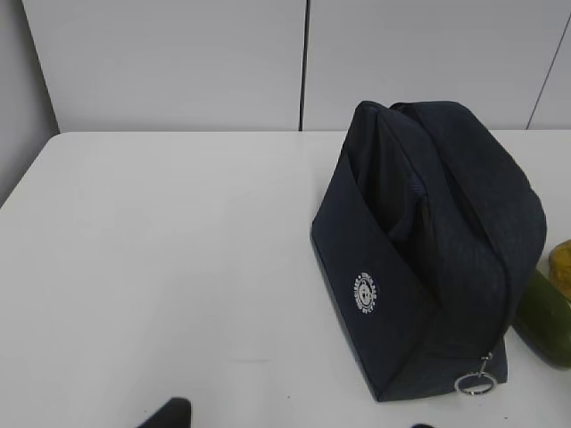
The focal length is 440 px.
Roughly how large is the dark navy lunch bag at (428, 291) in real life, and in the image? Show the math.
Physical span: about 25.8 cm
Edge pixels: (428, 102), (428, 397)
Span in pixels = 397 - 102 = 295 px
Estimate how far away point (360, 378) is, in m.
0.385
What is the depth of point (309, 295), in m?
0.443
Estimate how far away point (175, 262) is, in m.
0.465
